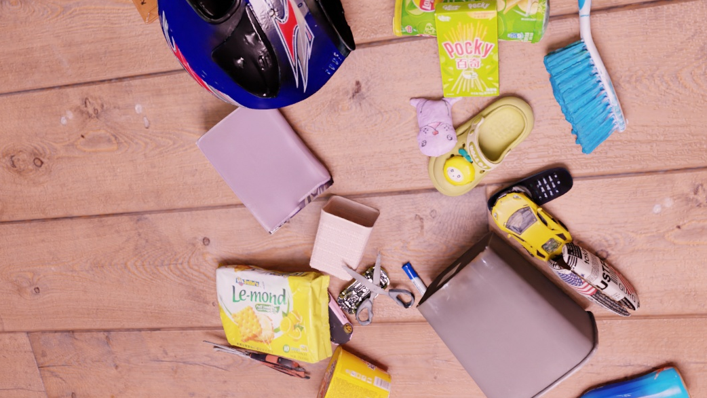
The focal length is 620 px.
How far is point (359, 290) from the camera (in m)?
1.099
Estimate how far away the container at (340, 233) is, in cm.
106.3
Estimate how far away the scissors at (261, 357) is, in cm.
118.6
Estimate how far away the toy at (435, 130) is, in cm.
97.4
